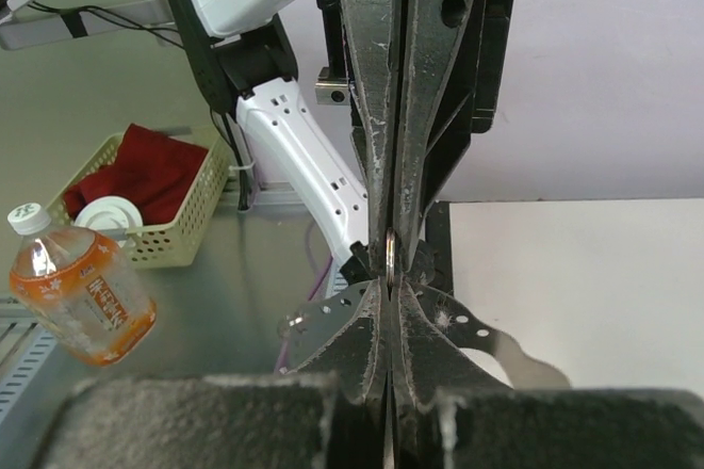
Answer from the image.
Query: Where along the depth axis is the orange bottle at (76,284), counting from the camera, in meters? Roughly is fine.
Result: Around 0.46m
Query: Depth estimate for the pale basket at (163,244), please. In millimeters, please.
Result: Around 625mm
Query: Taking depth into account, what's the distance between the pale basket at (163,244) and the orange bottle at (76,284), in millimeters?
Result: Around 167mm
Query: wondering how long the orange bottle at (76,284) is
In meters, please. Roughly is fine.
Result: Around 0.19m
